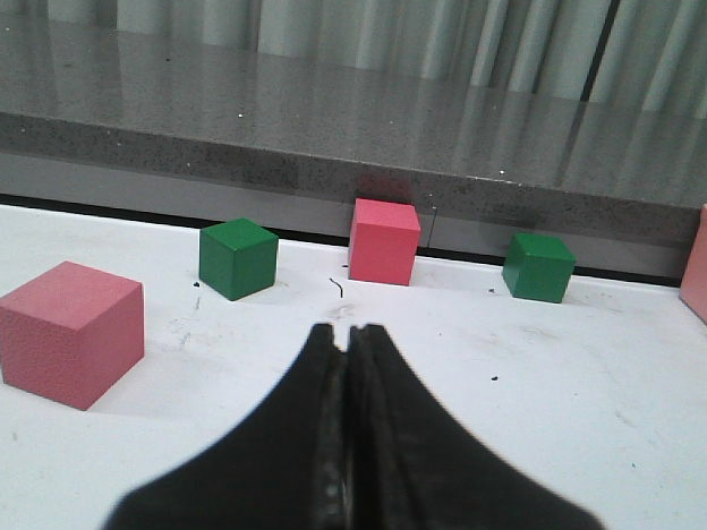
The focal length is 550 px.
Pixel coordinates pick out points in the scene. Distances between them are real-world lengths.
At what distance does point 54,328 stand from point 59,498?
3.48 inches

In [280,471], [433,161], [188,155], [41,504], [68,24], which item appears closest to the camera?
[280,471]

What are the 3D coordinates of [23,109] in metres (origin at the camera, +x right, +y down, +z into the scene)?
(-0.319, -0.151, 0.535)

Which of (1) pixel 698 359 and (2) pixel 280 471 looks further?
(1) pixel 698 359

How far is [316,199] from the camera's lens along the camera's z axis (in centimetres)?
56.5

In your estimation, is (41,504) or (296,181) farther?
(296,181)

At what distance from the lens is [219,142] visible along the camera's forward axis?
1.758ft

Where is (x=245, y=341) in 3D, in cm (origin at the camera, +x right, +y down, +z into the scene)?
(-8.1, 5.7, 42.0)

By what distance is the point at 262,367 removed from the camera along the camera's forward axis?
39.7 cm

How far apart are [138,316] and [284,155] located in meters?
0.234

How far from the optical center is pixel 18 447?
0.309m

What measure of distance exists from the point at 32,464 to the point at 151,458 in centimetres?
5.9

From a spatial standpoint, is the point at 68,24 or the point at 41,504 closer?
the point at 41,504

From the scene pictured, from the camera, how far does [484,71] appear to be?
1106mm

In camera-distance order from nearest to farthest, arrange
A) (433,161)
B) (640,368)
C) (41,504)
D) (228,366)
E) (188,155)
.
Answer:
1. (41,504)
2. (228,366)
3. (640,368)
4. (188,155)
5. (433,161)

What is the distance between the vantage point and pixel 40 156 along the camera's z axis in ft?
1.781

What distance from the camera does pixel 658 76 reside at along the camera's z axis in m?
1.100

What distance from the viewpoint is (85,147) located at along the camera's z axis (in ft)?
1.762

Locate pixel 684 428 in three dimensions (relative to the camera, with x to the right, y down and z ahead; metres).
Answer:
(0.236, 0.116, 0.405)

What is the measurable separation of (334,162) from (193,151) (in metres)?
0.138

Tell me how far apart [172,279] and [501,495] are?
1.482 ft

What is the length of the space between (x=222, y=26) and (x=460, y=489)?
1.150m

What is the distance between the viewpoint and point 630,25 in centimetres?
106.5
